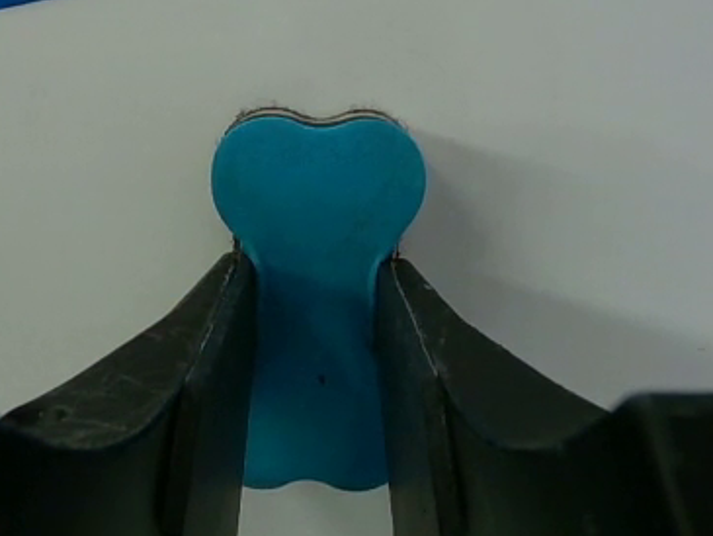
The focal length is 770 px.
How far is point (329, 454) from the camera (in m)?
0.14
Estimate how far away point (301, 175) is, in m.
0.13
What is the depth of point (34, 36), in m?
0.16
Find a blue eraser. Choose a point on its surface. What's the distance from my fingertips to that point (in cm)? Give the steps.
Where the fingertips would meet: pixel (303, 262), depth: about 14.9 cm
Blue eraser: pixel (319, 198), depth: about 12.9 cm
Forward = object depth - fingertip depth = 12.9 - 14.9 = -2.0 cm
Right of the fingertips: about 0.3 cm
Down from the fingertips: about -1.3 cm
Distance = sqrt(forward^2 + right^2 + down^2) = sqrt((-2.0)^2 + 0.3^2 + (-1.3)^2) = 2.4 cm
